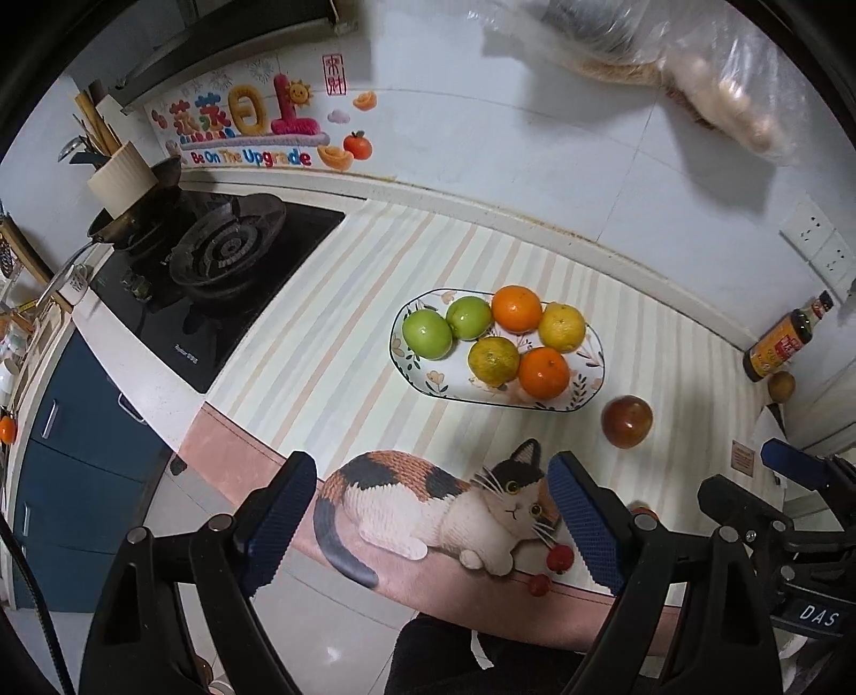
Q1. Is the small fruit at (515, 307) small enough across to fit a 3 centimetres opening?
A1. no

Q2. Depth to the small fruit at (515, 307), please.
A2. 37.4 centimetres or so.

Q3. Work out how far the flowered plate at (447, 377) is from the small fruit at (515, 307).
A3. Roughly 11.6 centimetres.

